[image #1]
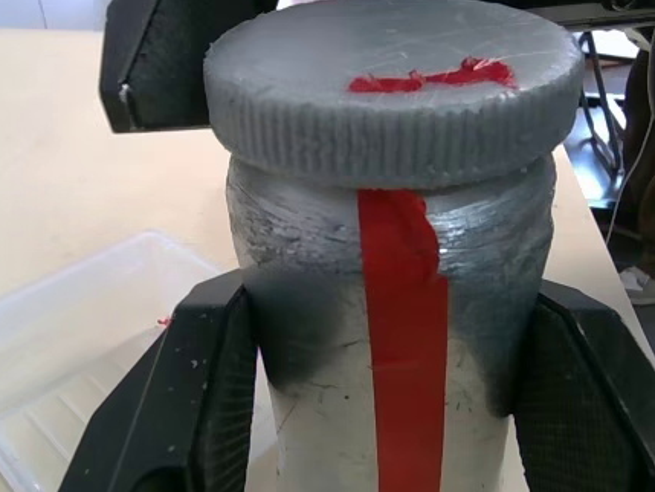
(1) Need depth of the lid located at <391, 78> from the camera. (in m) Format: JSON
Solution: {"result_m": 0.066}
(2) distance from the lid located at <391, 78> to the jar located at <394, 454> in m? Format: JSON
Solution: {"result_m": 0.050}
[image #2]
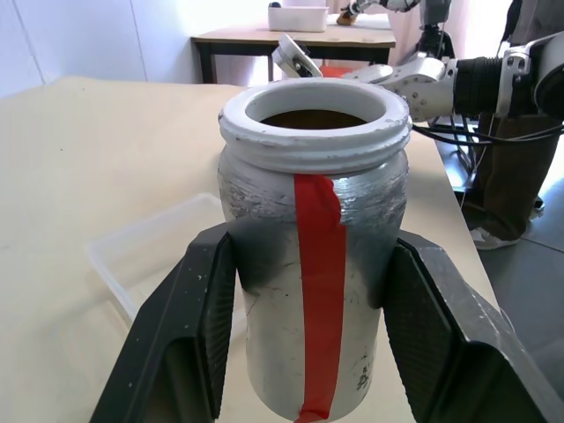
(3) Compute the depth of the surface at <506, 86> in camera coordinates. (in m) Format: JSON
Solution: {"result_m": 0.330}
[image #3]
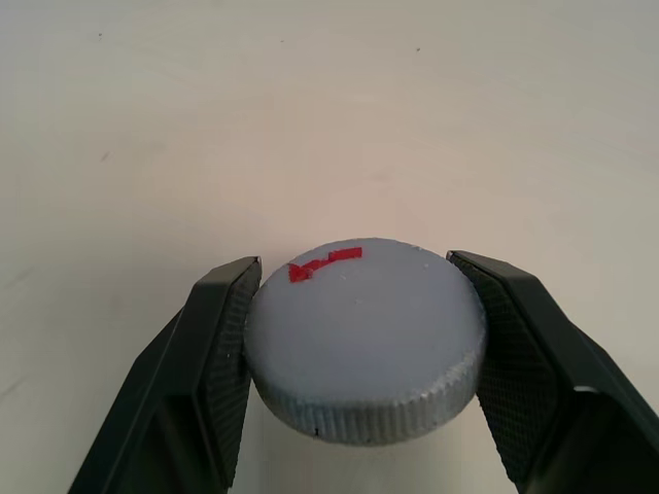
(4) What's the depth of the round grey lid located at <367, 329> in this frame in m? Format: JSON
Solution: {"result_m": 0.071}
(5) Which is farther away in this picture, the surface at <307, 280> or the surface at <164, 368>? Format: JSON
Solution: {"result": "surface at <307, 280>"}
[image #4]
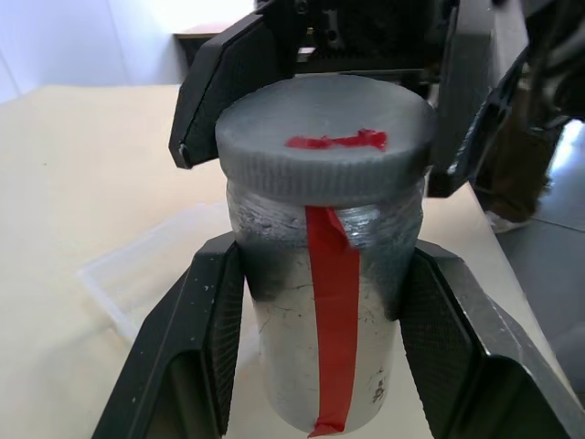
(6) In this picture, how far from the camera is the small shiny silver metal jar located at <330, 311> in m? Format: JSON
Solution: {"result_m": 0.077}
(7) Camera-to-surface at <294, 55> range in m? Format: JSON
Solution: {"result_m": 0.117}
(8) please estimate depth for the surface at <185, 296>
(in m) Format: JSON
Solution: {"result_m": 0.069}
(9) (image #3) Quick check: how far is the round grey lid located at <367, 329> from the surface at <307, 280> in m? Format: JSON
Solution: {"result_m": 0.017}
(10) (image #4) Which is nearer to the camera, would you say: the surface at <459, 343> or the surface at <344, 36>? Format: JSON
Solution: {"result": "surface at <459, 343>"}
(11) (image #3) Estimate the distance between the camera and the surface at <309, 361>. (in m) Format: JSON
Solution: {"result_m": 0.068}
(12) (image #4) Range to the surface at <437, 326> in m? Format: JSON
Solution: {"result_m": 0.069}
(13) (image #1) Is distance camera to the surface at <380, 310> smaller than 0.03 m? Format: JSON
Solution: {"result": false}
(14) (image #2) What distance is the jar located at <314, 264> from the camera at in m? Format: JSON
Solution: {"result_m": 0.072}
